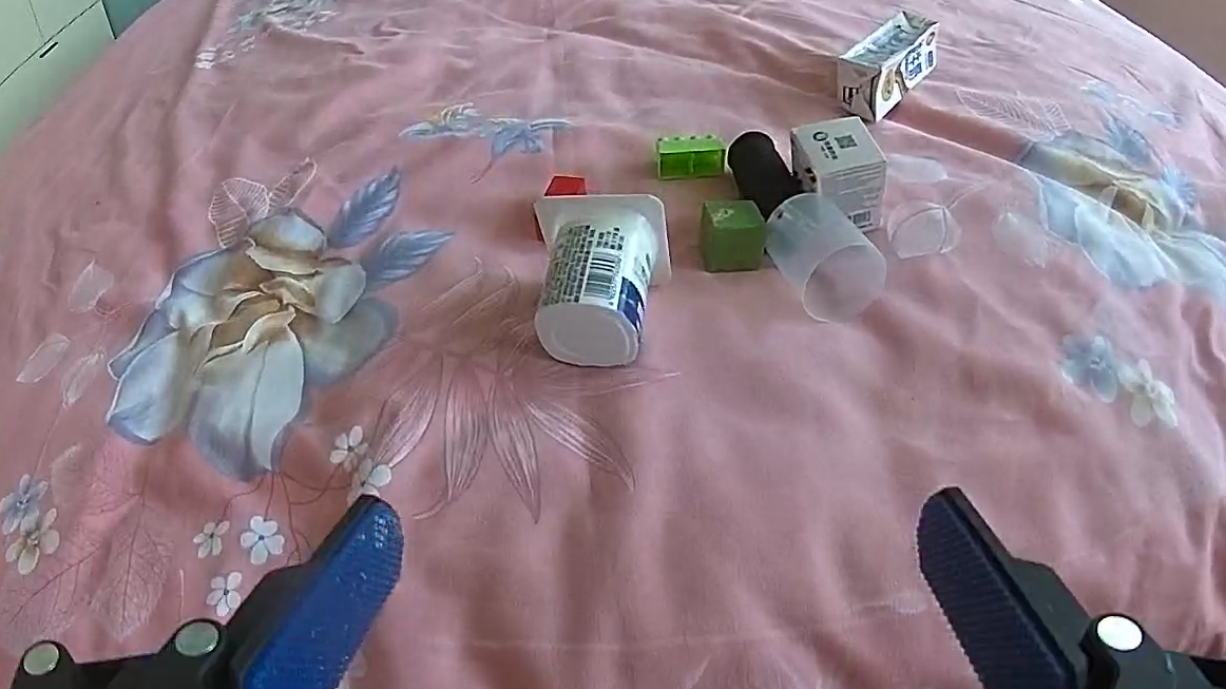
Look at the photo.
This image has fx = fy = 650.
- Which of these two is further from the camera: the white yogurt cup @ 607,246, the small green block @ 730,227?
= small green block
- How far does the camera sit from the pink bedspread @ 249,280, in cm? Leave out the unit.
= 34.8
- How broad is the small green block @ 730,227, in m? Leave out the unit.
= 0.035
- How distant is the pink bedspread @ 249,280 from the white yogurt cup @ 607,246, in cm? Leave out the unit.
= 24.5
